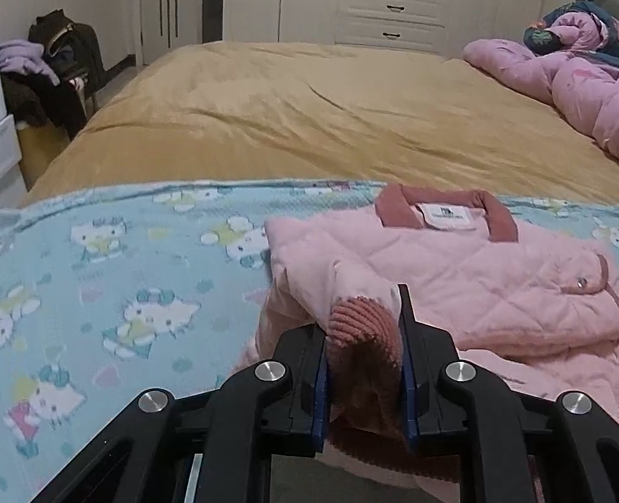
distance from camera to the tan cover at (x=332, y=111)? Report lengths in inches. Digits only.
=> 36.8
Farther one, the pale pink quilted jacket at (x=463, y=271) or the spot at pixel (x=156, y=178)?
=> spot at pixel (x=156, y=178)
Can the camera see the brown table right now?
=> No.
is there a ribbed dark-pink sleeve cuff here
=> Yes.
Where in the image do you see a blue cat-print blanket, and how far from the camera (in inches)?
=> (x=85, y=296), 17.3 inches
